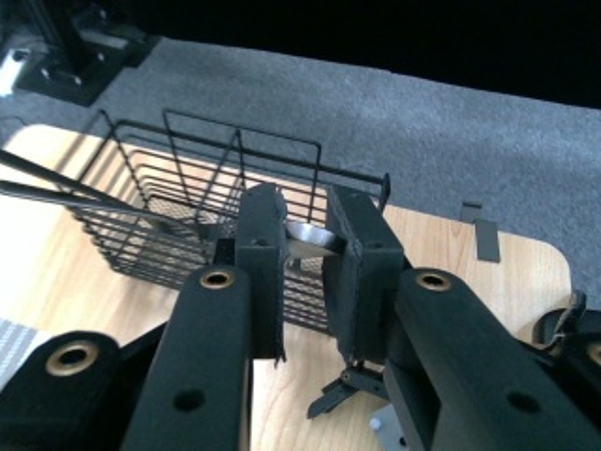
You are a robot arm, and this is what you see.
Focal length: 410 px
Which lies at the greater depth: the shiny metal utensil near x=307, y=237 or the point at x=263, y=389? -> The point at x=263, y=389.
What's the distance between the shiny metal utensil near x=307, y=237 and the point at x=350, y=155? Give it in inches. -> It's about 46.2 inches.
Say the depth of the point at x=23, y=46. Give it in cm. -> The depth is 145.5 centimeters.
